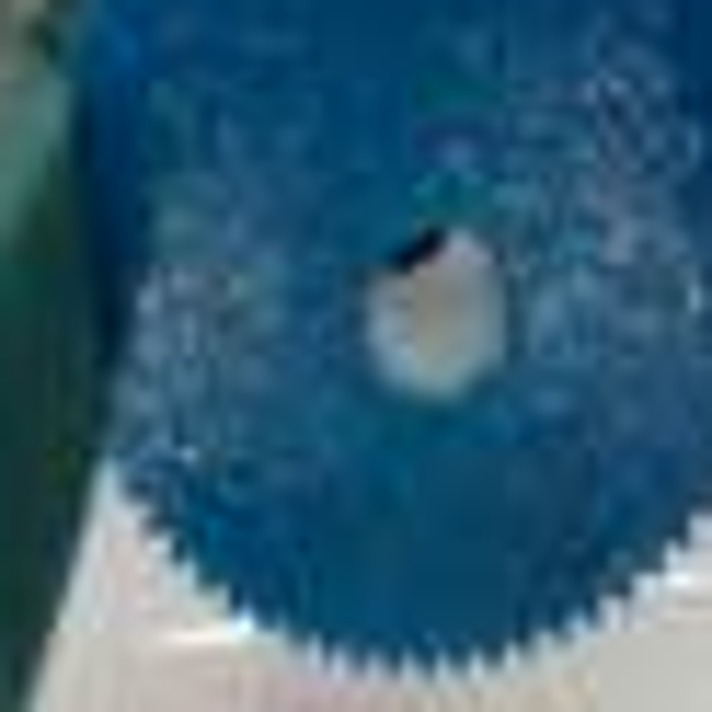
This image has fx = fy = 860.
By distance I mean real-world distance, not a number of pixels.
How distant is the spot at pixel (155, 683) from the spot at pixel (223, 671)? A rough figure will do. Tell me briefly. Estimated: 35 mm.
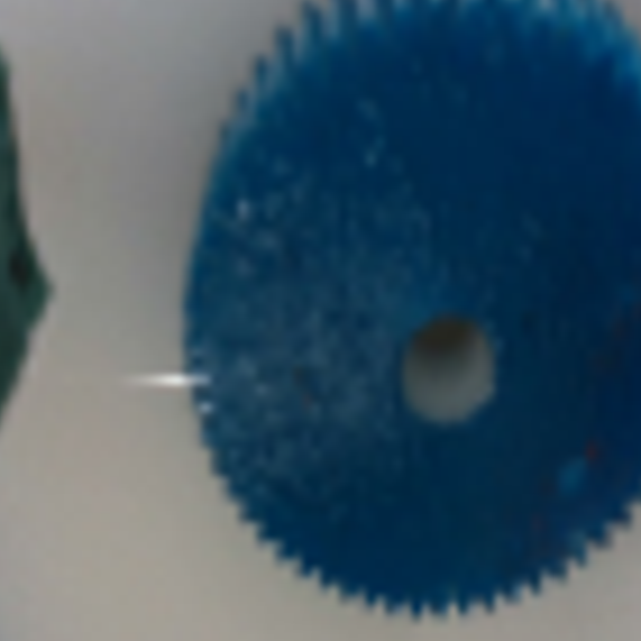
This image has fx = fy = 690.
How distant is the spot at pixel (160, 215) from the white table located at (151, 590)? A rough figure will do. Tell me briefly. Estimated: 202 mm.
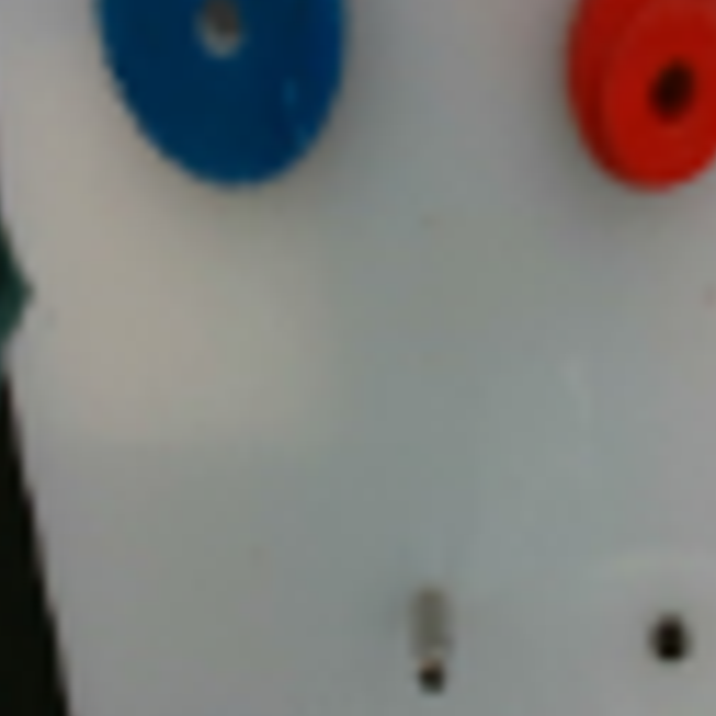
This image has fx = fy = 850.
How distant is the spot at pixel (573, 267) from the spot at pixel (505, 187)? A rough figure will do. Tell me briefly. Estimated: 34 mm.
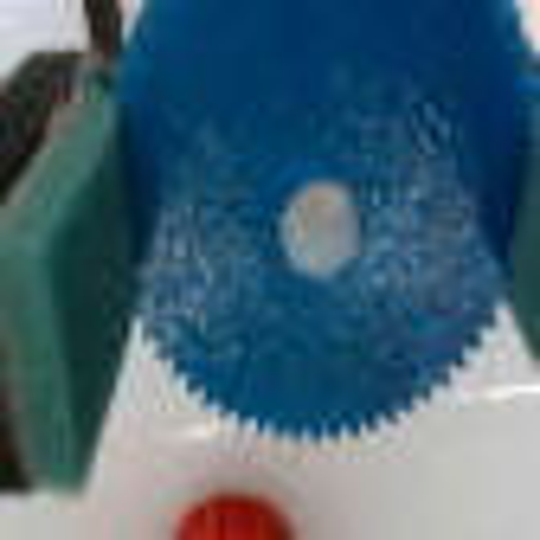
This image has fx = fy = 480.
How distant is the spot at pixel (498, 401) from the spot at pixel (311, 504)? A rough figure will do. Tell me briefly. Estimated: 173 mm.
